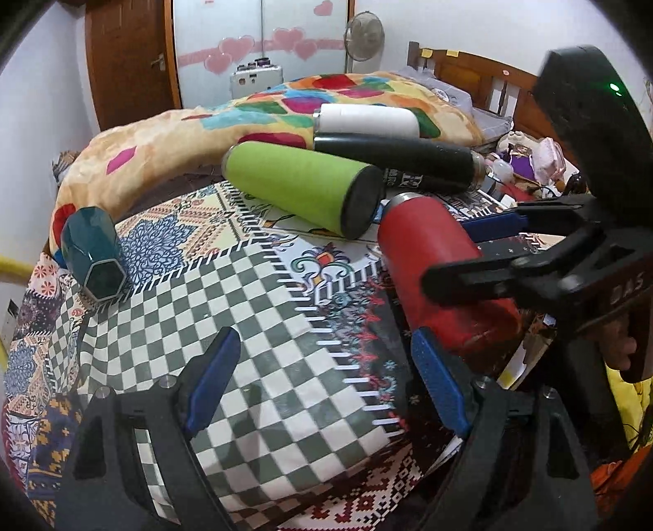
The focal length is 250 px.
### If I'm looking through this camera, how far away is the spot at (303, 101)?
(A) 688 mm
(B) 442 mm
A

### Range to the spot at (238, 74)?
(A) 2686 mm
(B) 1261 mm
B

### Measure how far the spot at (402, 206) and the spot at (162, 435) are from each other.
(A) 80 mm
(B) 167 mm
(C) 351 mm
B

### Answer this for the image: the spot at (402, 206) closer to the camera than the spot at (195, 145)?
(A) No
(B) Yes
B

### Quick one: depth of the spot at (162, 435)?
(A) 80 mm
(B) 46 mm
B

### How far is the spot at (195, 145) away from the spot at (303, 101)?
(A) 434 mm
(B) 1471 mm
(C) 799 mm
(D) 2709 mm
A

